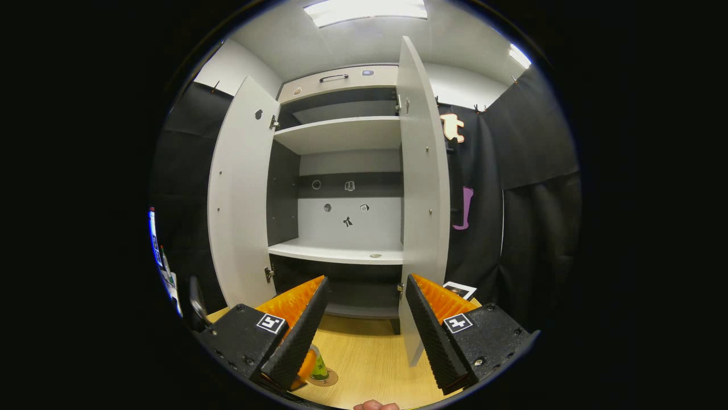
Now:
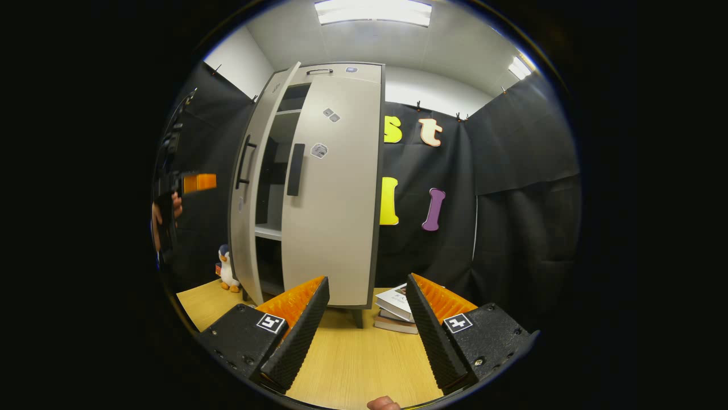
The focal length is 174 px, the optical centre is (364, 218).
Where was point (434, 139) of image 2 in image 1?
[457, 135]
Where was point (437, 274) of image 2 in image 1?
[466, 272]
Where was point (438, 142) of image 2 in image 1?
[461, 138]
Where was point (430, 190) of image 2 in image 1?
[459, 188]
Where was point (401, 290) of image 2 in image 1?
hidden
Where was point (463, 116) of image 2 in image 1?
[481, 108]
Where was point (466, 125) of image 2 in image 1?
[485, 117]
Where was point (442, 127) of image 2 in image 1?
[464, 122]
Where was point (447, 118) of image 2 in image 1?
[467, 111]
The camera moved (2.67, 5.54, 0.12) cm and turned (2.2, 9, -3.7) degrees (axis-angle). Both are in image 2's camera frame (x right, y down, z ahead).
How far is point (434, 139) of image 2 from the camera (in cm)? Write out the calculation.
Same point in image 1: (457, 135)
Lens distortion: too large to triangulate
Depth ≈ 89.5 cm
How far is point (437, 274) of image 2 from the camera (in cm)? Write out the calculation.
Same point in image 1: (466, 272)
Lens distortion: too large to triangulate
Depth ≈ 101.9 cm
